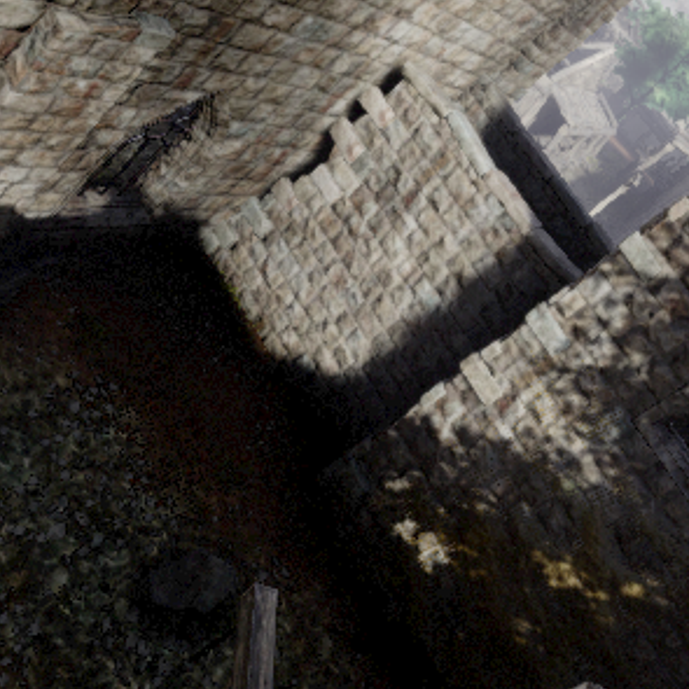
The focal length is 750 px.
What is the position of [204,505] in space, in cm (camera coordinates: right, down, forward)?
(-192, 222, 1220)

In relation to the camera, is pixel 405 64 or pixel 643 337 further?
pixel 405 64

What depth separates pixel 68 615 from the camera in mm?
10238

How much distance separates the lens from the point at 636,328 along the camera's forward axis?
9690 millimetres

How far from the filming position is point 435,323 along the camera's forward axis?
12920 mm

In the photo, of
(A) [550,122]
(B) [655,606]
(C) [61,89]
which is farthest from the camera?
(A) [550,122]

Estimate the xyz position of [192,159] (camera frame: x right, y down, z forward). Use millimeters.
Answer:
(-2503, -3184, 12969)

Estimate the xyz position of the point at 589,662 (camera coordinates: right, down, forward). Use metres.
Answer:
(3.49, 4.34, 10.96)

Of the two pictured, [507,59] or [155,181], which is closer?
[155,181]

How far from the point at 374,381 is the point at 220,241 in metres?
4.25

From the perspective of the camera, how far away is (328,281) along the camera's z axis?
1406 centimetres

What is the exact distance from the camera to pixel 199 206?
1423 centimetres

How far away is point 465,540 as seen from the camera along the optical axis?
1177 centimetres

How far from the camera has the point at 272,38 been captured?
10.6 metres

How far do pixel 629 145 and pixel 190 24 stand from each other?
57.0 m

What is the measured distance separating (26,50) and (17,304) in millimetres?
4564

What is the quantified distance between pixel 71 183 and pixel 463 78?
763cm

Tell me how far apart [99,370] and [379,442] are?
14.3 ft

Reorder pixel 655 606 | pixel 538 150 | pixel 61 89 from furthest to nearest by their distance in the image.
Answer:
pixel 538 150 > pixel 655 606 > pixel 61 89

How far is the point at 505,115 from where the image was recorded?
1472cm

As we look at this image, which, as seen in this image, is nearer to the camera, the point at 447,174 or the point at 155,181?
the point at 447,174

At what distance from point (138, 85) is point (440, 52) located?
5.71 metres

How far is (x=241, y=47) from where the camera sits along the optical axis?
10504 millimetres
